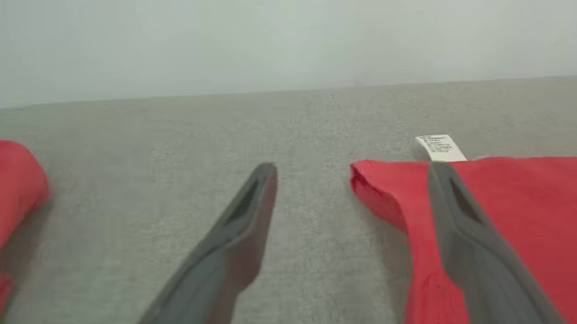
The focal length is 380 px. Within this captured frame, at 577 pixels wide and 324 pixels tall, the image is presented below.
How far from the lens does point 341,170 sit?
0.246m

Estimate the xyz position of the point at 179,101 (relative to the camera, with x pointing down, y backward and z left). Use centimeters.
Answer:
(-5.5, -35.4, 9.6)

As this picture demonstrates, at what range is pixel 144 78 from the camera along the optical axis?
1.620 feet

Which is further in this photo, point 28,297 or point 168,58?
point 168,58

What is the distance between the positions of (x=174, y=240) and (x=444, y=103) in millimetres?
255

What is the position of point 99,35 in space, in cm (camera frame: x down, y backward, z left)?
(-14.6, -46.2, 21.5)

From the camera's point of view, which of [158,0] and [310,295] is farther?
[158,0]

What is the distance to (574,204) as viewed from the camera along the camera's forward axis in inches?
7.94

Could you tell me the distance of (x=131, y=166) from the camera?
0.264 metres

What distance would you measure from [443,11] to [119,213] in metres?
0.458

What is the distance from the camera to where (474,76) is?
1.753 ft

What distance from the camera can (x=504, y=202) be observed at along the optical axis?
20.5 centimetres

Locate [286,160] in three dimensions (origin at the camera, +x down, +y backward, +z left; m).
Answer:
(-0.001, -0.259, 0.000)

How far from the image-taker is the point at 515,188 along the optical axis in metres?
0.212

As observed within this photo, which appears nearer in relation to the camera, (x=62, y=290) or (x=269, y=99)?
(x=62, y=290)

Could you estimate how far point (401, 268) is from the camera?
18.3 centimetres

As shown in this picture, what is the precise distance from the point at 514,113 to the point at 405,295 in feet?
0.733

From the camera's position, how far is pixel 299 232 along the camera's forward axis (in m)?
0.206

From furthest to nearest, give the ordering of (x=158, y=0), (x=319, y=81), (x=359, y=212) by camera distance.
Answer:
(x=319, y=81) → (x=158, y=0) → (x=359, y=212)

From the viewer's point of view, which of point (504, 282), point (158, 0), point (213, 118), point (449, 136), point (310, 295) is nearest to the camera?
point (504, 282)

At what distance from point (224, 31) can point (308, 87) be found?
12.9cm

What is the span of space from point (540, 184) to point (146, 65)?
0.448 metres

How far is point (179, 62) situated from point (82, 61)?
4.28 inches
